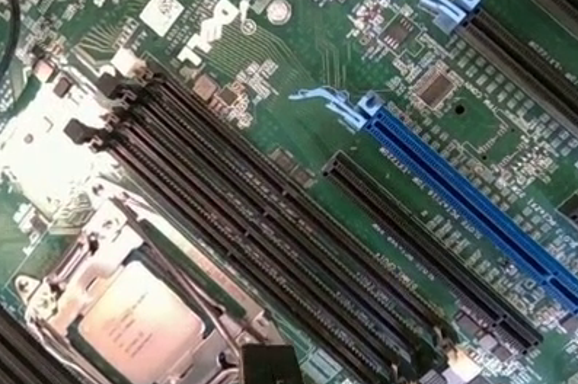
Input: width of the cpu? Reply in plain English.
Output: About 40mm, judging by the image.
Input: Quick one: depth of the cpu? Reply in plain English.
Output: Looks like 221mm.
